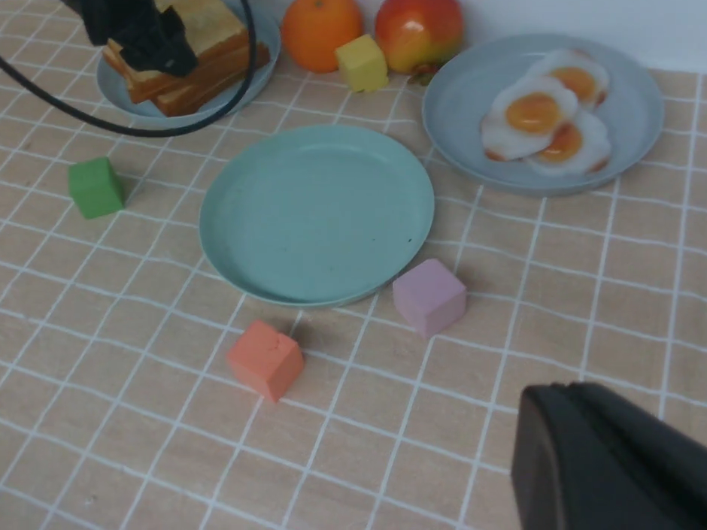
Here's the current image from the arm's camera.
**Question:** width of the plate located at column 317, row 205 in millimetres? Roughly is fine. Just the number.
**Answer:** 186

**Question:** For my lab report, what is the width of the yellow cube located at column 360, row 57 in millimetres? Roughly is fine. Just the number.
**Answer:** 40

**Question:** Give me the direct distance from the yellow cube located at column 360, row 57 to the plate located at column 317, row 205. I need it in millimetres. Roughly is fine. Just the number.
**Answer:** 150

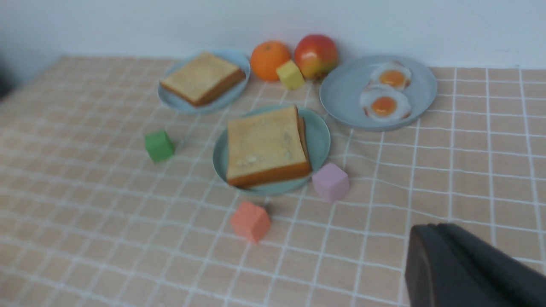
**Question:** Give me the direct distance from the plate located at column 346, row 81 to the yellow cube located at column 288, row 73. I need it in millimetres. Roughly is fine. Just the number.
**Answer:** 102

